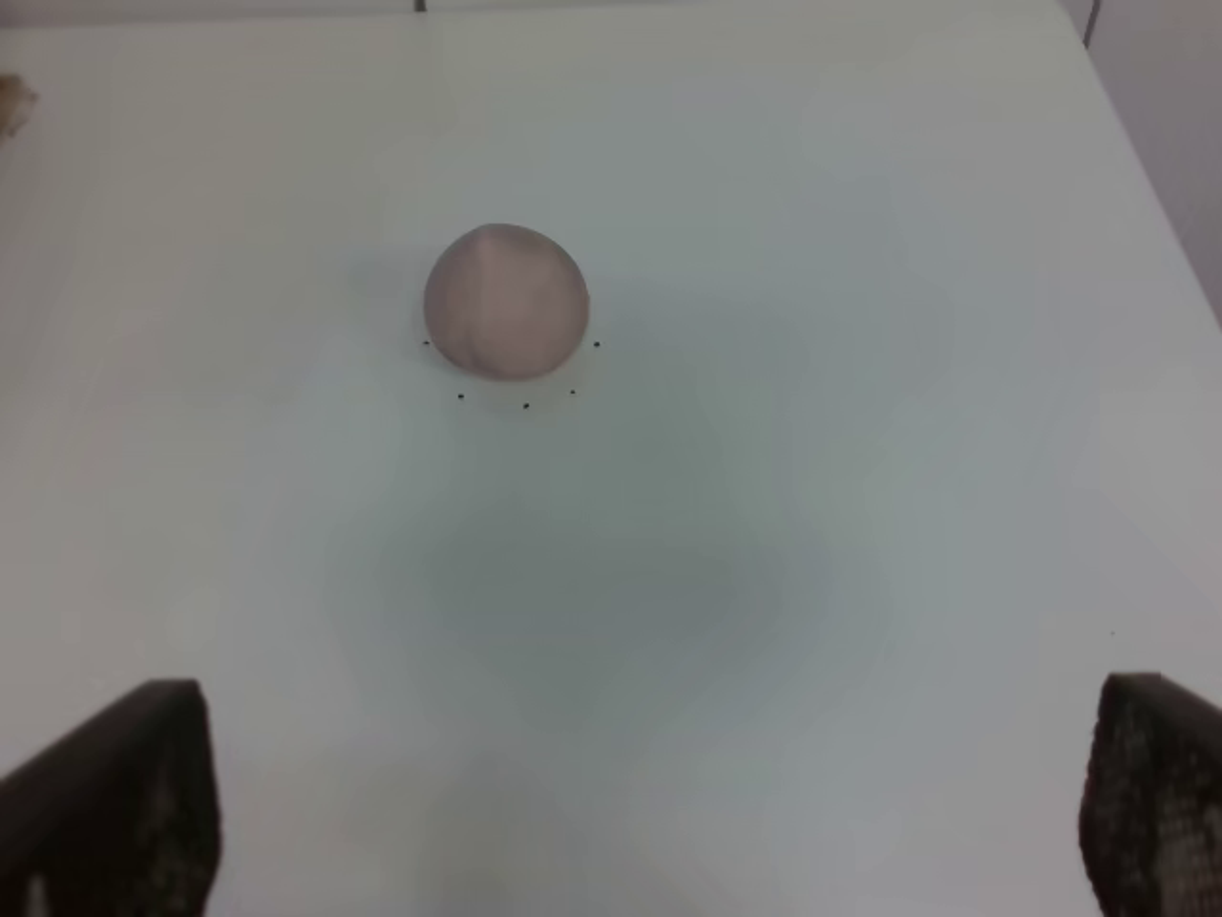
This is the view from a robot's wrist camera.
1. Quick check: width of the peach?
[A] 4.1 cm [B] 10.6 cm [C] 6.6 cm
C
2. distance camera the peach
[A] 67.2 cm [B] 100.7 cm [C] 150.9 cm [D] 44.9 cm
D
